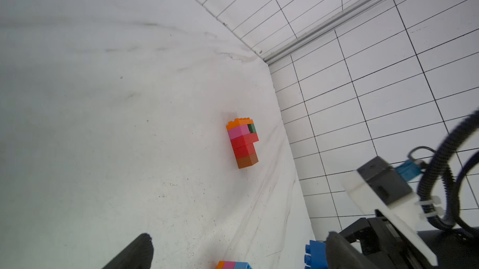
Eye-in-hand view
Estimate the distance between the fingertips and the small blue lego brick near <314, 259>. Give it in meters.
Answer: About 0.17 m.
